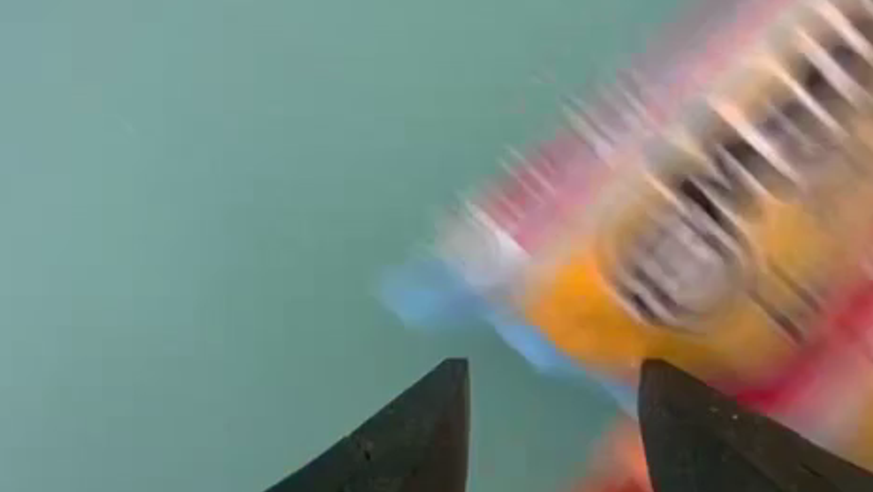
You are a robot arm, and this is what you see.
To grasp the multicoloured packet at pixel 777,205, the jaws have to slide right.
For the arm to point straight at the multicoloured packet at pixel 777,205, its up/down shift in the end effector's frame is 3.1 cm up.
